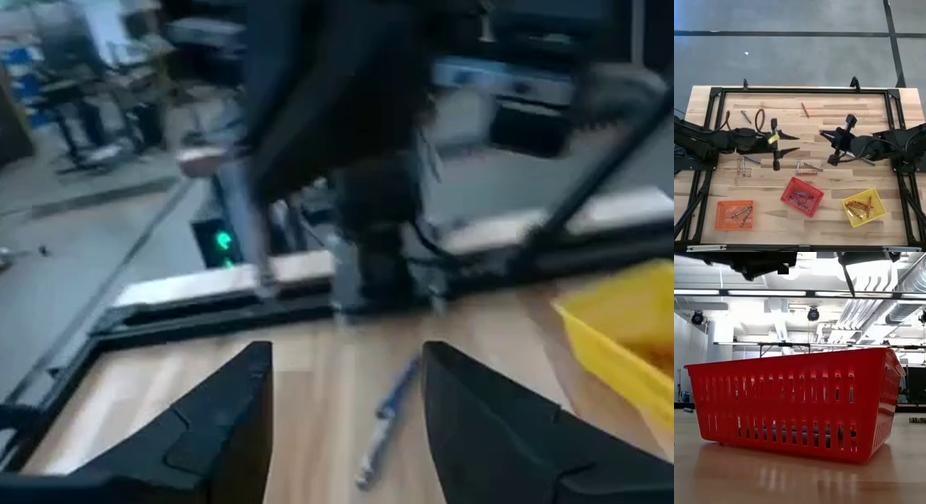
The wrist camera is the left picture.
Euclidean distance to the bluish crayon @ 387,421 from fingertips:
365mm
